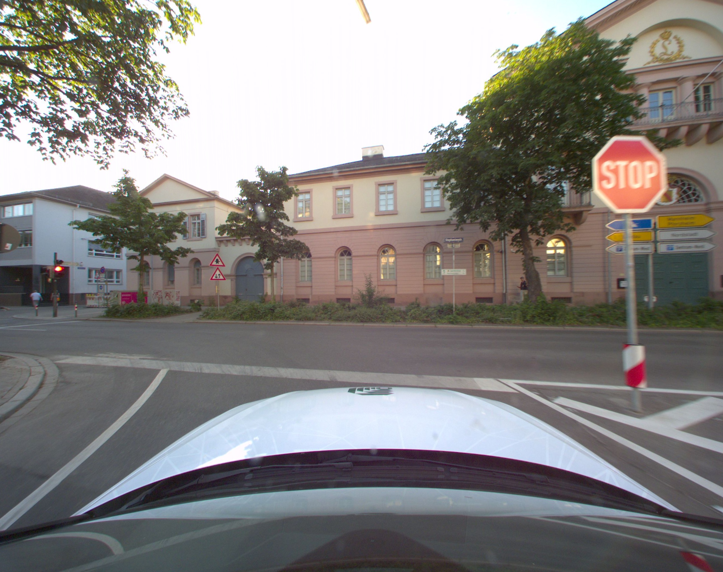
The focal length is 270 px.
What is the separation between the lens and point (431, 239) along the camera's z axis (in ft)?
58.1

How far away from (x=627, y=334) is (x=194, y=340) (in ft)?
41.8

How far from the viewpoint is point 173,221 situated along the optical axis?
54.7 feet

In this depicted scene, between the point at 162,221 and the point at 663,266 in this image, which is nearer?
the point at 663,266

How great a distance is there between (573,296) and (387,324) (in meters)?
11.5

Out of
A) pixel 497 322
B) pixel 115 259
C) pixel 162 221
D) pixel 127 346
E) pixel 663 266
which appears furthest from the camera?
pixel 115 259

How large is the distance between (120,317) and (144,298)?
1698 mm

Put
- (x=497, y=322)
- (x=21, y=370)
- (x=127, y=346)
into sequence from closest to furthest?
1. (x=21, y=370)
2. (x=127, y=346)
3. (x=497, y=322)

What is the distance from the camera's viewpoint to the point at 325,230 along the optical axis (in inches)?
762

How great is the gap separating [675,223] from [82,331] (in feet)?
74.2

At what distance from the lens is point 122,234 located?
14860mm

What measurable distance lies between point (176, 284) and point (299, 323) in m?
16.5

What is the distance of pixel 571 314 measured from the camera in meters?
10.8

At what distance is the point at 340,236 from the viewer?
19.2m

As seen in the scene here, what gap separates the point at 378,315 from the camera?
39.9 feet

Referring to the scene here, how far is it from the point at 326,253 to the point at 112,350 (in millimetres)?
13652

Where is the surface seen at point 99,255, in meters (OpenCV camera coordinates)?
(-30.73, -3.28, 31.12)

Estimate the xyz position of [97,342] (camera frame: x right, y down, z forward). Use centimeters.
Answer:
(-774, 165, 779)

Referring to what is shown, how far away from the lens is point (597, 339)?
7152 millimetres

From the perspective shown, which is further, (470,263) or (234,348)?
(470,263)

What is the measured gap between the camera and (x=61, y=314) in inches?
688

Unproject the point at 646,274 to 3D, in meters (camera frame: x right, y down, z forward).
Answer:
(15.70, -0.56, 15.16)

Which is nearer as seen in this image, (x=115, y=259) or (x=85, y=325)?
(x=85, y=325)
